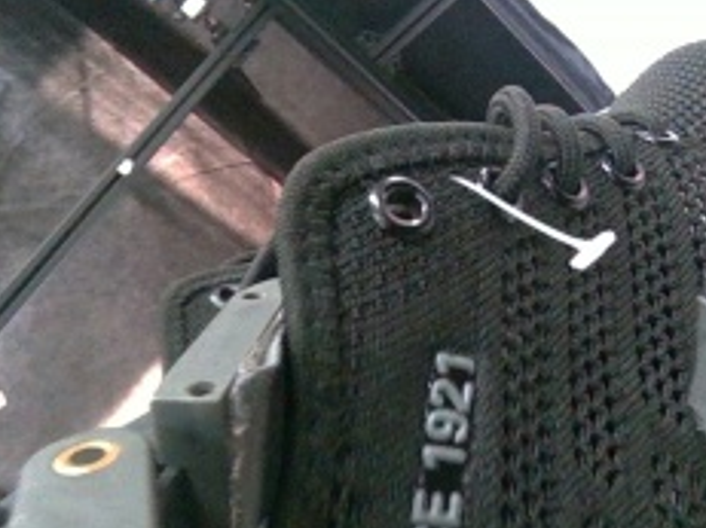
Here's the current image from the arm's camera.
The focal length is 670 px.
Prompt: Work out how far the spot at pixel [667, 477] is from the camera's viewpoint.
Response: approx. 3.5 inches

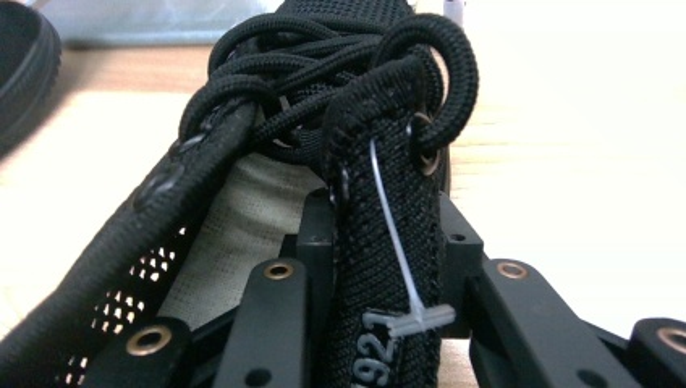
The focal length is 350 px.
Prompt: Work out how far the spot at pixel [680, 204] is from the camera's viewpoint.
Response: approx. 5.3 inches

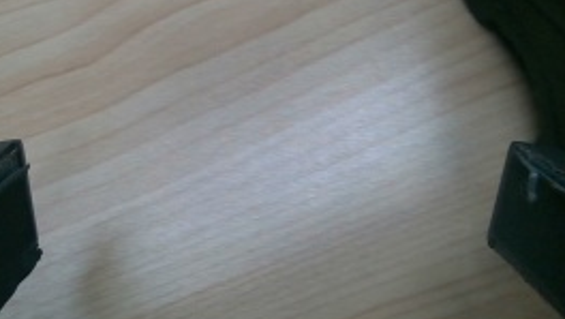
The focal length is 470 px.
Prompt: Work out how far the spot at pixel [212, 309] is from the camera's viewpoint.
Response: approx. 4.2 inches

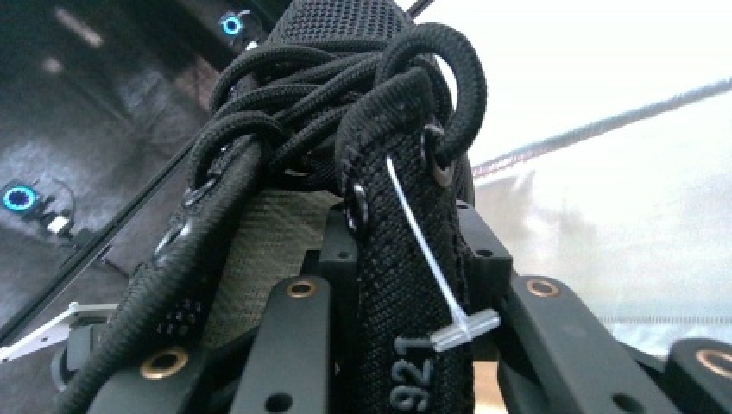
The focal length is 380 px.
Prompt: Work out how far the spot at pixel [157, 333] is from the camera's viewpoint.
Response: approx. 2.5 inches

